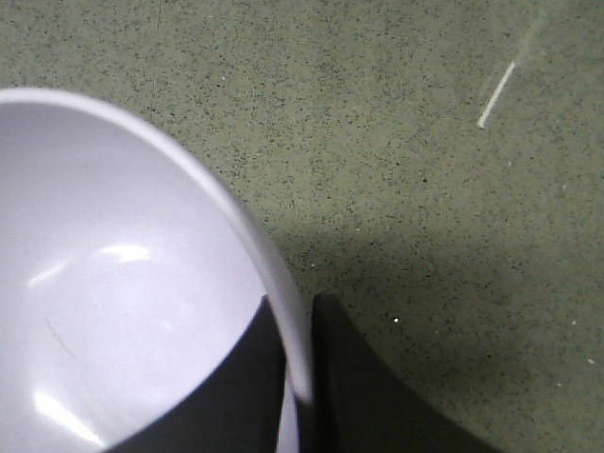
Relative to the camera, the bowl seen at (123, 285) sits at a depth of 15.8 centimetres.
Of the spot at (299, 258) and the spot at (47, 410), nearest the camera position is the spot at (47, 410).
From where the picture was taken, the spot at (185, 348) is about 15.5 centimetres away.
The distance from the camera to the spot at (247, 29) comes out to 44.7 centimetres.
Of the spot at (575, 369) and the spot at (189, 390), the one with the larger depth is the spot at (575, 369).
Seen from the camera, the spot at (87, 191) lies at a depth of 14.9 centimetres.
